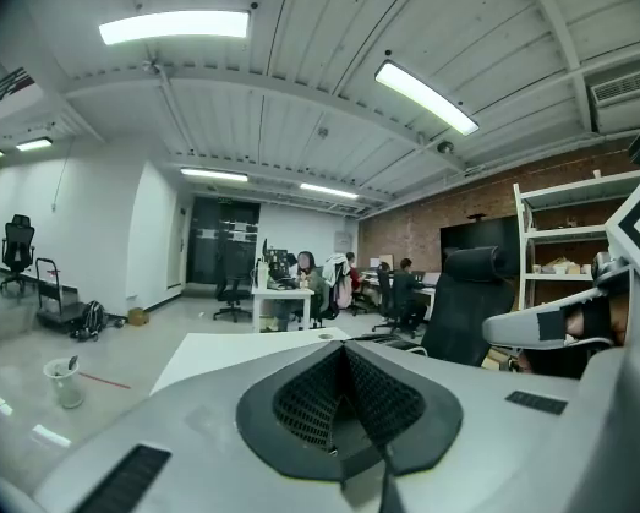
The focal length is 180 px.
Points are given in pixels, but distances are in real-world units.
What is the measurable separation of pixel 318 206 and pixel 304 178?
1.366 meters

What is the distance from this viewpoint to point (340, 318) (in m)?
3.444

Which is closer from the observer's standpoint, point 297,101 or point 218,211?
point 297,101

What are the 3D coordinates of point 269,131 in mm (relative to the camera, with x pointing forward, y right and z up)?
(2346, -756, 1782)

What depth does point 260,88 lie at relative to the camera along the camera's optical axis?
1385 mm

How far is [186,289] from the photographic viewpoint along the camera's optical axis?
4.057m

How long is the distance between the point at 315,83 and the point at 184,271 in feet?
15.096

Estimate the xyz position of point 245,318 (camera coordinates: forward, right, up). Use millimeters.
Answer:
(3045, -1293, -1069)

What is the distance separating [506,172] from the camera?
5.713 feet

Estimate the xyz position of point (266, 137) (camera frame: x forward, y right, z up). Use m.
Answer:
(2.487, -0.845, 1.778)

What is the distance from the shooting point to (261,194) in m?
4.406

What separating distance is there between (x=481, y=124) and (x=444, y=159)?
2.401 feet

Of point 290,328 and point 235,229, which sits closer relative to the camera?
point 290,328

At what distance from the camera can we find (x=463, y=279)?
77.4 cm

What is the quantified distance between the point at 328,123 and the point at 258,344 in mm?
2570

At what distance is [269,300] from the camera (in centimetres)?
244.9

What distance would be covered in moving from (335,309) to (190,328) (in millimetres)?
2074

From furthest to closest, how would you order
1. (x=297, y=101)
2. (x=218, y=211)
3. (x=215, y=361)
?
(x=218, y=211), (x=297, y=101), (x=215, y=361)

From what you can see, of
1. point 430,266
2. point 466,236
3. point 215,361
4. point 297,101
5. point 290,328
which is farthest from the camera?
point 430,266

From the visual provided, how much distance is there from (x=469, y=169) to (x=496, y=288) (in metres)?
2.799

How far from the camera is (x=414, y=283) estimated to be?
8.255 ft

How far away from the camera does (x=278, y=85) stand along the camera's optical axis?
1.431m
